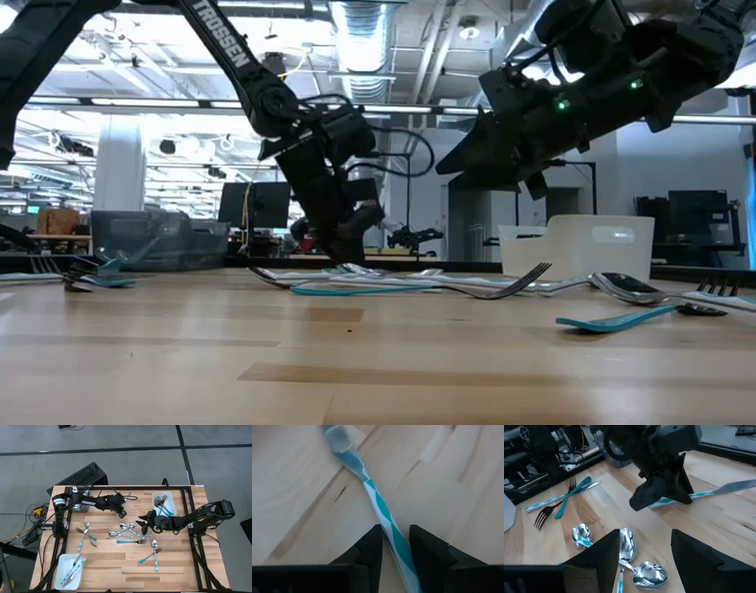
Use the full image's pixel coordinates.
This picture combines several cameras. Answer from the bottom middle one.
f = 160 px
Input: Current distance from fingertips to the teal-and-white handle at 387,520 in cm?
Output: 1.4 cm
